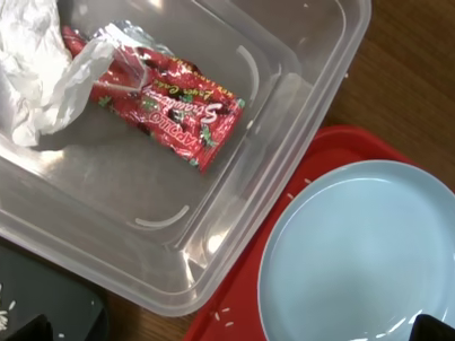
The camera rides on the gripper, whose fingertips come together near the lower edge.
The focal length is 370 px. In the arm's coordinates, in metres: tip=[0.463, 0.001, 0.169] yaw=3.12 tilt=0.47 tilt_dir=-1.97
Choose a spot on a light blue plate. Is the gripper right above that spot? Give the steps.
Light blue plate: pixel (369, 283)
Spot straight below the gripper: (202, 273)
Error right in the image ≈ 0.145 m
Error up in the image ≈ -0.035 m
Image right, in the arm's axes = (cos(yaw), sin(yaw)) = (cos(3.12), sin(3.12)) = (-1.000, 0.022)
Image up, in the arm's axes = (-sin(yaw), cos(yaw)) = (-0.022, -1.000)
Move = error right × image right + error up × image up = 0.145 × (-1.000, 0.022) + (-0.035) × (-0.022, -1.000) = (-0.144, 0.038) m
Target = tip + move = (0.463, 0.001) + (-0.144, 0.038) = (0.319, 0.039) m
Length of the move = √((-0.144)² + 0.038²) = 0.149 m
Lined up (within 0.02 m)? 0.149 ≥ 0.02, so no
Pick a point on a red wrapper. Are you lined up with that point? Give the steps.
Red wrapper: pixel (168, 107)
Spot straight below the gripper: (202, 273)
Error right in the image ≈ -0.015 m
Error up in the image ≈ 0.092 m
Image right, in the arm's axes = (cos(yaw), sin(yaw)) = (cos(3.12), sin(3.12)) = (-1.000, 0.022)
Image up, in the arm's axes = (-sin(yaw), cos(yaw)) = (-0.022, -1.000)
Move = error right × image right + error up × image up = -0.015 × (-1.000, 0.022) + 0.092 × (-0.022, -1.000) = (0.013, -0.092) m
Target = tip + move = (0.463, 0.001) + (0.013, -0.092) = (0.476, -0.091) m
Length of the move = √(0.013² + (-0.092)²) = 0.093 m
Lined up (within 0.02 m)? 0.093 ≥ 0.02, so no
